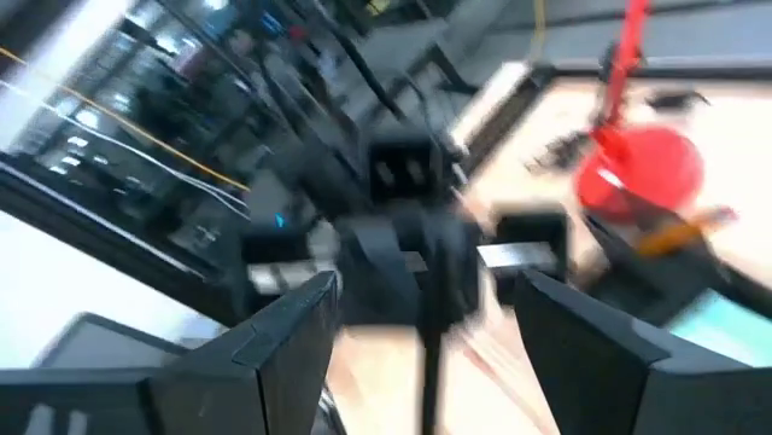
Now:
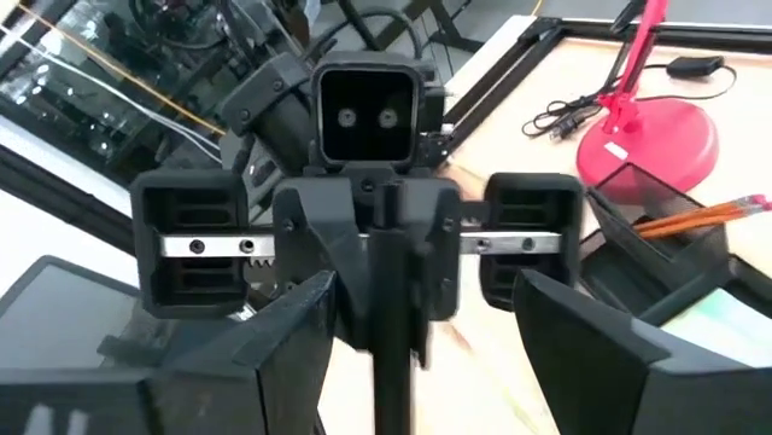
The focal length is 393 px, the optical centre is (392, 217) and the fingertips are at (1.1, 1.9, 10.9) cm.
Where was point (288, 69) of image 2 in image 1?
[326, 134]
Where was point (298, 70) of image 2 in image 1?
[333, 134]
